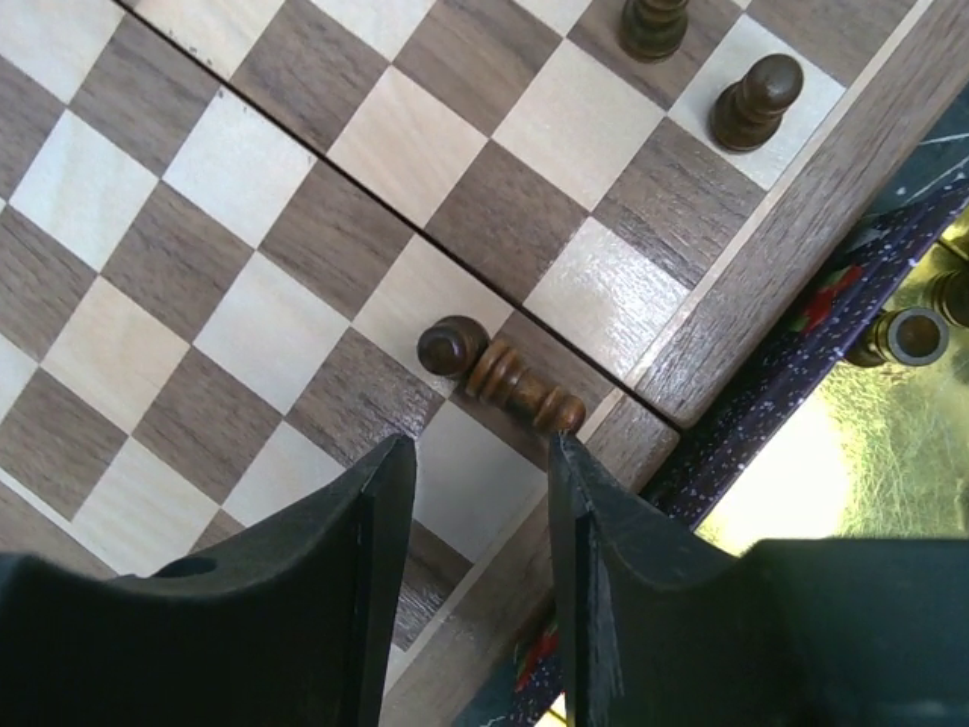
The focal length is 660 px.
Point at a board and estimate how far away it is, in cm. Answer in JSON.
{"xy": [205, 188], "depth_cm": 16.5}
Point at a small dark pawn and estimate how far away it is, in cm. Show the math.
Position in the image: (663, 38)
Edges: (618, 31), (685, 31)
Span in the image = 685 - 618 = 67 px
True span ≈ 1.6 cm
Distance = focal length * true span / span in the image = 660 * 1.6 / 67 = 15.8 cm
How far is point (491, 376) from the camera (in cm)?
15.2
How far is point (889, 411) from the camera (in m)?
0.176
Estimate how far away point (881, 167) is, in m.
0.154
